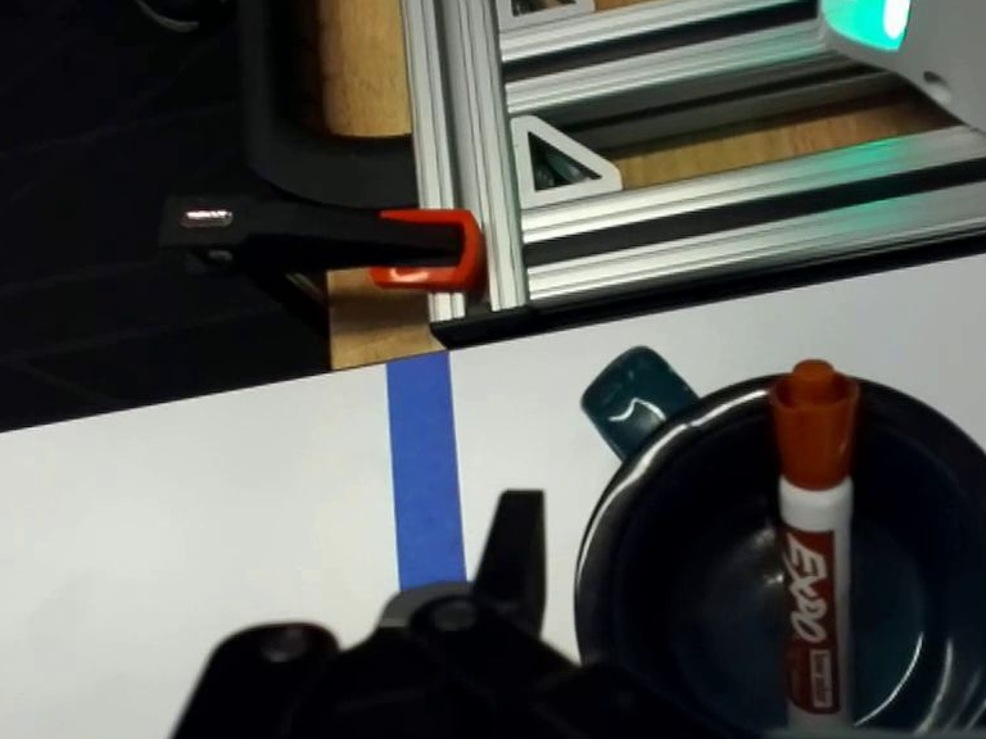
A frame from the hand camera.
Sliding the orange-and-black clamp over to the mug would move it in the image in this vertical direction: down.
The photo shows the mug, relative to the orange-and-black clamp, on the right.
